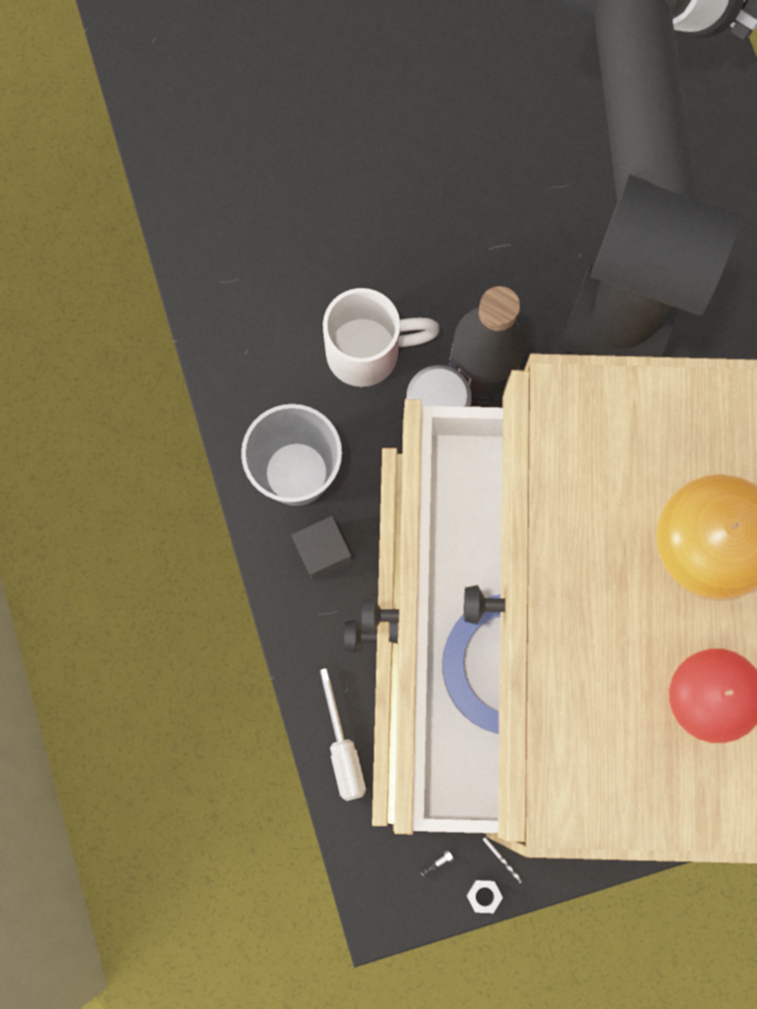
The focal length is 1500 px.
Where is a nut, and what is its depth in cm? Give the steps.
Pixel: (495, 900)
Edges: (467, 896), (501, 896)
Size in pixels = 501 - 467 = 34 px
Real size ≈ 2.9 cm
Depth = focal length × real size / size in pixels = 1500 × 2.9 / 34 = 127.9 cm
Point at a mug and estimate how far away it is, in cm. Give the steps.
Pixel: (368, 335)
Edges: (341, 295), (396, 361)
Size in pixels = √((396 - 341)² + (361 - 295)²) = 86 px
Real size ≈ 7.7 cm
Depth = focal length × real size / size in pixels = 1500 × 7.7 / 86 = 134.3 cm
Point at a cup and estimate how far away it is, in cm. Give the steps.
Pixel: (292, 453)
Edges: (247, 431), (335, 474)
Size in pixels = √((335 - 247)² + (474 - 431)²) = 98 px
Real size ≈ 8.7 cm
Depth = focal length × real size / size in pixels = 1500 × 8.7 / 98 = 133.2 cm
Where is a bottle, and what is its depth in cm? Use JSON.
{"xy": [489, 347], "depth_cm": 119.6}
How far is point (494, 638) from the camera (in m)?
1.15
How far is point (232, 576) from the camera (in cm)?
206.6
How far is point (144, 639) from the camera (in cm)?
205.0
